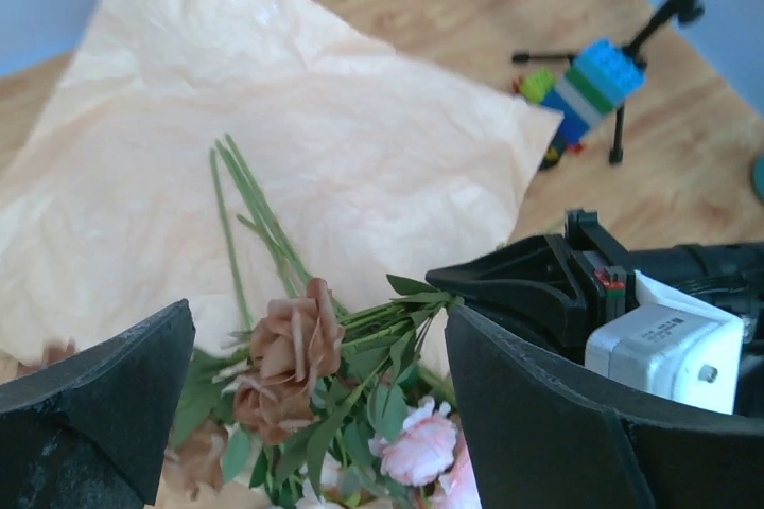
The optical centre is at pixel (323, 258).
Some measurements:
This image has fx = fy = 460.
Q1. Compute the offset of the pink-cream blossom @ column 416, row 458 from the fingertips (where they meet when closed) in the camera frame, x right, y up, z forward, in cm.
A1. (7.4, -14.0, 20.9)

